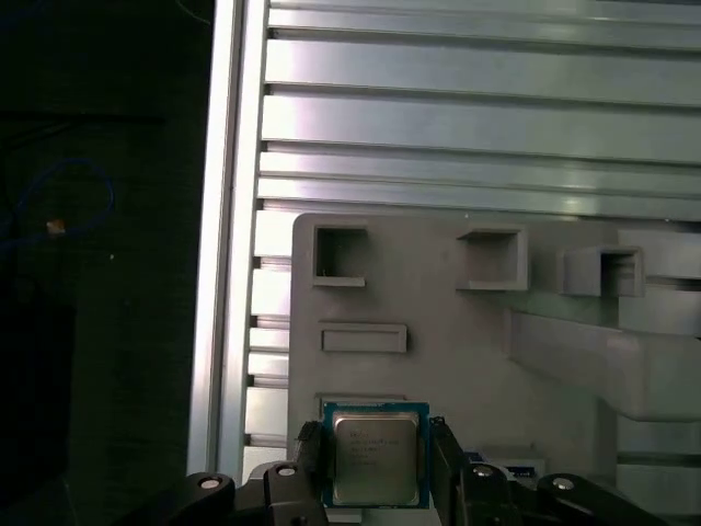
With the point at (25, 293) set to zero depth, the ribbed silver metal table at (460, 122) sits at -83.6 cm.
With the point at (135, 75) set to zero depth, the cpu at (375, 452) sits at -101.0 cm.
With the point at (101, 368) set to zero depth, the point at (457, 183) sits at -83.4 cm.
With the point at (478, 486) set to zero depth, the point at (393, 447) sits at 4.5 cm.
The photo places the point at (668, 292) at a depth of 29.4 cm.
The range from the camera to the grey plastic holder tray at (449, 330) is 28.5 cm.
